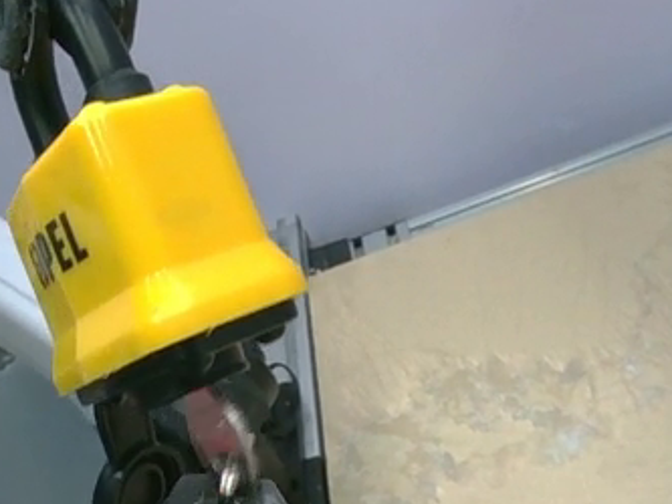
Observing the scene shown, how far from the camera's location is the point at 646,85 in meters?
0.729

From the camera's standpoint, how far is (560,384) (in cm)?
55.2

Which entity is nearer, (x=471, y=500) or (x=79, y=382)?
(x=79, y=382)

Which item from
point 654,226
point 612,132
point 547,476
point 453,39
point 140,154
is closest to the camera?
point 140,154

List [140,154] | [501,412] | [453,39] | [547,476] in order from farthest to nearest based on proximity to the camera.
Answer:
[453,39], [501,412], [547,476], [140,154]

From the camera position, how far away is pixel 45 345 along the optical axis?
0.446 m

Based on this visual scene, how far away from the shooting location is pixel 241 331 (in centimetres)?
11.6

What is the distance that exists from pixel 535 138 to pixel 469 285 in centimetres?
16.8

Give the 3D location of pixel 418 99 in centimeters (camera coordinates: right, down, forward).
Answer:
(6.3, -11.9, 72.1)

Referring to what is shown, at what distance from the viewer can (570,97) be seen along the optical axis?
28.74 inches

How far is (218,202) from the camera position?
119 mm

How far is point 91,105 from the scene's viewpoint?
0.118 metres

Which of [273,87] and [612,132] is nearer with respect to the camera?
[273,87]

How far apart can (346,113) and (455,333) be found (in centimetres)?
21.1

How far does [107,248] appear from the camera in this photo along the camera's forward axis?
115 millimetres

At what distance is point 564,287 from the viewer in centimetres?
61.2

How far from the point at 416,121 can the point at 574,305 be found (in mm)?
216

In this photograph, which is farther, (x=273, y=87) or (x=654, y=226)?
(x=273, y=87)

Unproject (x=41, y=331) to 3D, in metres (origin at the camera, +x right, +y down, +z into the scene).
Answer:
(-0.153, 0.041, 0.440)

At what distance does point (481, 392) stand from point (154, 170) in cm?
47.8

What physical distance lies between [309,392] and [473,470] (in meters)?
0.145

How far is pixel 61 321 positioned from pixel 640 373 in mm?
467

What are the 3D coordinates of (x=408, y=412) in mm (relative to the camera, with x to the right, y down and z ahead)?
(47, 106, 579)
